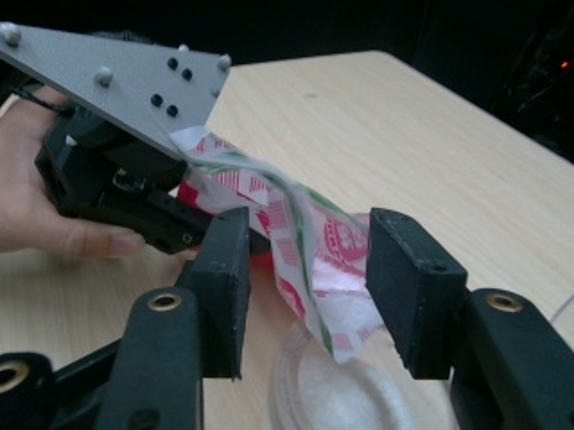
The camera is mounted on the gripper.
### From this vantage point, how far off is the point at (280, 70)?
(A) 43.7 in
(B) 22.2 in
(B) 22.2 in

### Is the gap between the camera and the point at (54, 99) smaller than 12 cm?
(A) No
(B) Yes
(A) No

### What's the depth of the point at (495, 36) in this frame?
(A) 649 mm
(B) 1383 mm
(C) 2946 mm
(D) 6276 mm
(B) 1383 mm

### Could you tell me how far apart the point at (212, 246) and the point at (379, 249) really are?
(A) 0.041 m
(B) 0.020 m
(A) 0.041 m

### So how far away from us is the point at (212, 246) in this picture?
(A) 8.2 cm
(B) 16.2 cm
(A) 8.2 cm

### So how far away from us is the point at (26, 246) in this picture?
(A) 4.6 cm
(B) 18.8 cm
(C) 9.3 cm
(B) 18.8 cm

